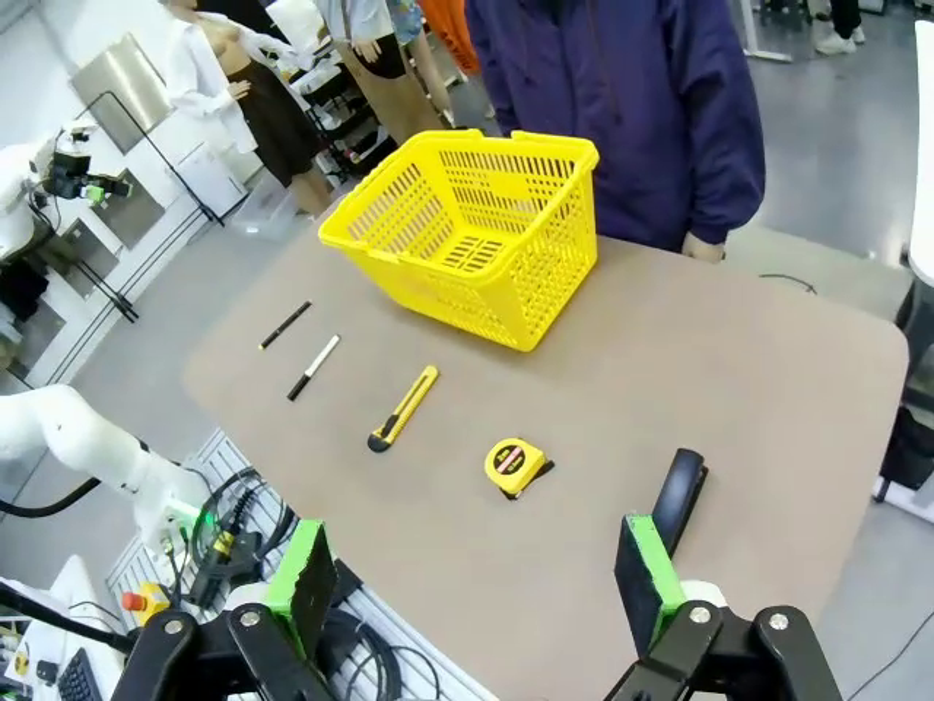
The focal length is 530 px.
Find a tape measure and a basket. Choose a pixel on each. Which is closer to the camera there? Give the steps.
Tape measure: pixel (517, 463), depth: about 59.9 cm
Basket: pixel (472, 227), depth: about 90.2 cm
Depths: 59.9 < 90.2
Closer: tape measure
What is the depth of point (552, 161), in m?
0.675
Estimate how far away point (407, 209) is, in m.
0.835
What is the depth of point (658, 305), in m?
0.668
